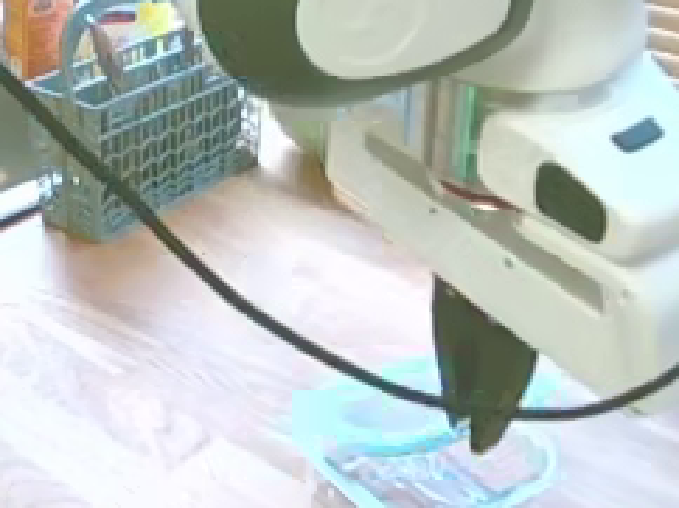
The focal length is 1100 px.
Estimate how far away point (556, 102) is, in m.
0.386
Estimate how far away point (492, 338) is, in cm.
49.5
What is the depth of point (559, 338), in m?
0.443
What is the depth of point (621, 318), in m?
0.409
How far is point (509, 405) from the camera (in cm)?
53.0
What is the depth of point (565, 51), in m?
0.377
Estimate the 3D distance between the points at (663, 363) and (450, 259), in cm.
11.2
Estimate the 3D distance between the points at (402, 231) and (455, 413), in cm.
10.2
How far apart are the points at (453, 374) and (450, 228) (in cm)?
9.1
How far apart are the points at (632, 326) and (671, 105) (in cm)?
8.2
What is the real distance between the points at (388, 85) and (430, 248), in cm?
16.8
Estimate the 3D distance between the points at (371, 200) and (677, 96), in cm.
15.3
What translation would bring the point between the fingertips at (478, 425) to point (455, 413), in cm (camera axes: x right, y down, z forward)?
-1.3, -0.7, -0.7
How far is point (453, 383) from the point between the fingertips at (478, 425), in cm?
3.2
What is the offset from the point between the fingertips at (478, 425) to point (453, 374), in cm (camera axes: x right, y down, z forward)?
-1.7, -2.7, -1.8
